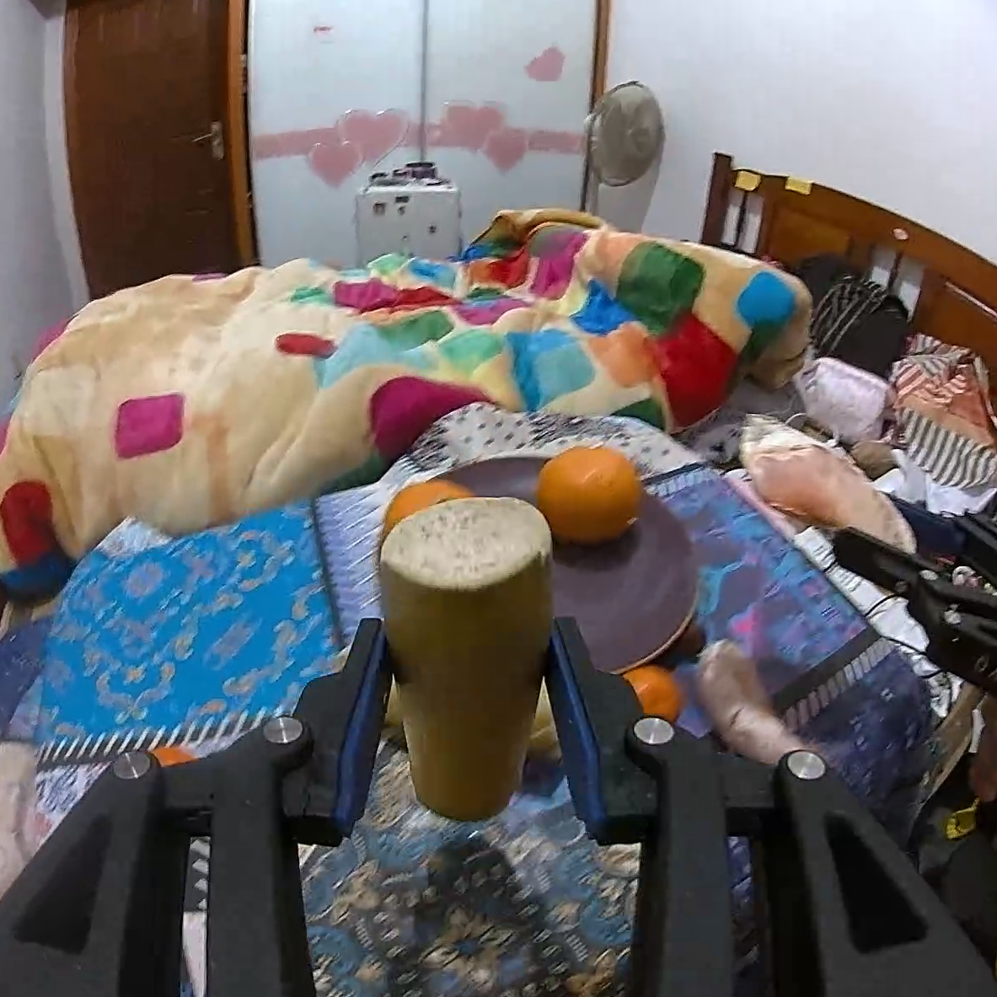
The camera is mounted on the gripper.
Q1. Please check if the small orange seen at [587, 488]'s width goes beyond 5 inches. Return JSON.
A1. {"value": false}

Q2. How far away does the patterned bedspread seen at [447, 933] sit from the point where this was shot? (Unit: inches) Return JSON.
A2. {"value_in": 6.1}

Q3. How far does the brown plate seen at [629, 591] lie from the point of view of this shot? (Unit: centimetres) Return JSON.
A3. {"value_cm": 30.1}

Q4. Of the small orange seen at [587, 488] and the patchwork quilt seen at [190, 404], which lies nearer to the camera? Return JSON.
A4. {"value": "small orange"}

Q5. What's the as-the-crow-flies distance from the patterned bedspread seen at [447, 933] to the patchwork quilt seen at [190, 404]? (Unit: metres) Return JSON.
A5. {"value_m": 0.567}

